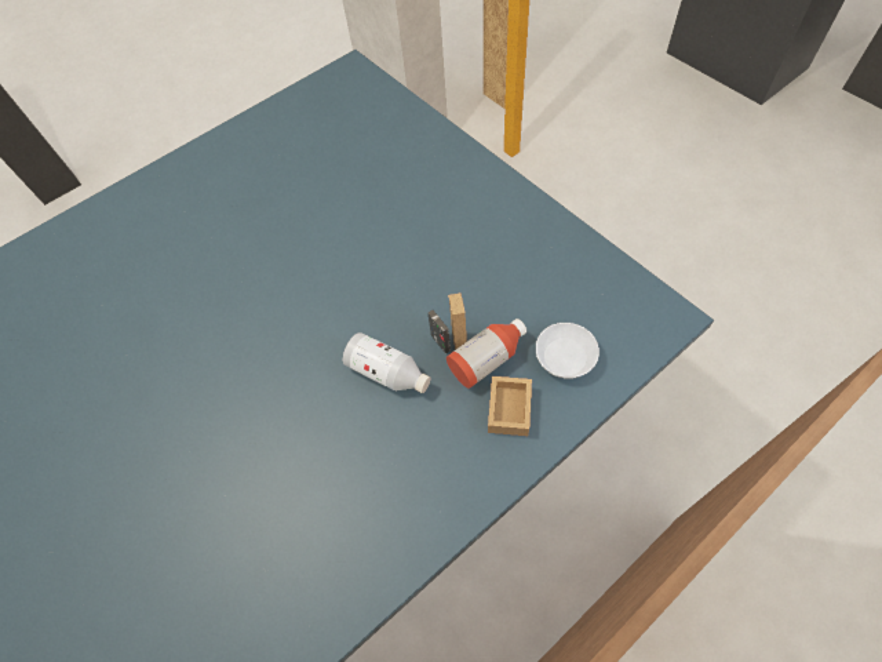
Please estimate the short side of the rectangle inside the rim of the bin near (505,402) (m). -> 0.050
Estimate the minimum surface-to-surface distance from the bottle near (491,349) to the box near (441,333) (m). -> 0.022
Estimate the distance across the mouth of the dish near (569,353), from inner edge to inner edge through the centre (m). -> 0.105
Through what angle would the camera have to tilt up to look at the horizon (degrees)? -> 60
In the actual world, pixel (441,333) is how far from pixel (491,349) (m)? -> 0.090
